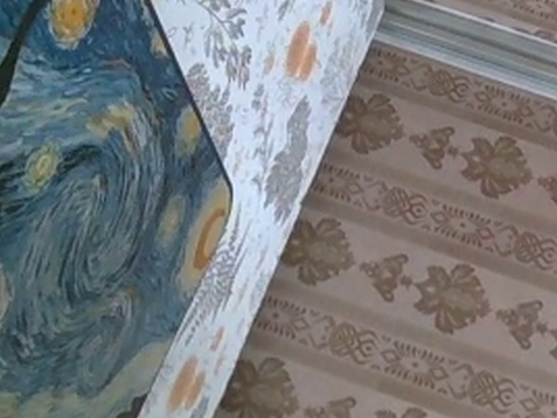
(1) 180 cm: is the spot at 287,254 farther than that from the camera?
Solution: no
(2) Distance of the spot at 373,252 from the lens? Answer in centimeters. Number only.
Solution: 77.6
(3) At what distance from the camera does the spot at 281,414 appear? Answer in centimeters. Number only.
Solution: 73.7
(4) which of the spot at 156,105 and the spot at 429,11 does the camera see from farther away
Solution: spot at 429,11
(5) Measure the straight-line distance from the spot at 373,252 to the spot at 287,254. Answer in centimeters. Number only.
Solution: 8.1
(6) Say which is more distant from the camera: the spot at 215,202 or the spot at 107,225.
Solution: spot at 215,202
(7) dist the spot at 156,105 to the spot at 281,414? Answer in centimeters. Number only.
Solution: 59.4
